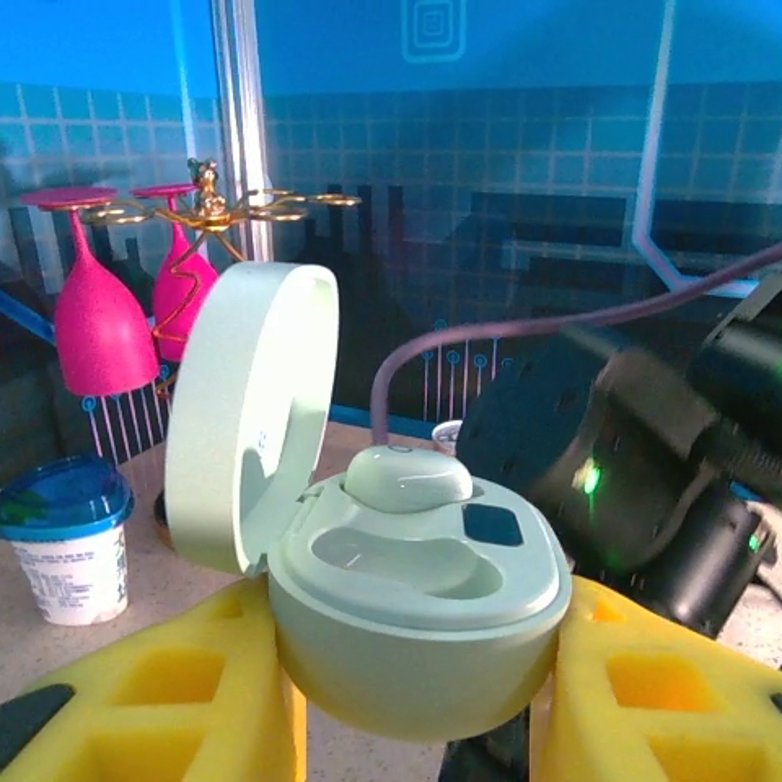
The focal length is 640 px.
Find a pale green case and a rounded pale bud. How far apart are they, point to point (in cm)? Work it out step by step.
Pale green case: pixel (419, 619), depth ≈ 6.6 cm
Rounded pale bud: pixel (406, 476), depth ≈ 9.2 cm
Offset in the image plane ≈ 1.1 cm
Depth offset = 9.2 − 6.6 = 2.6 cm
Straight-line distance = √(offset in the image plane² + depth offset²) = √(1.1² + 2.6²) = 2.8 cm
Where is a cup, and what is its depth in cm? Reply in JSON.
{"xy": [64, 535], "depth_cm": 44.2}
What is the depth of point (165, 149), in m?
0.730
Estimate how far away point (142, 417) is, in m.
0.765
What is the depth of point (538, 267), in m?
0.736
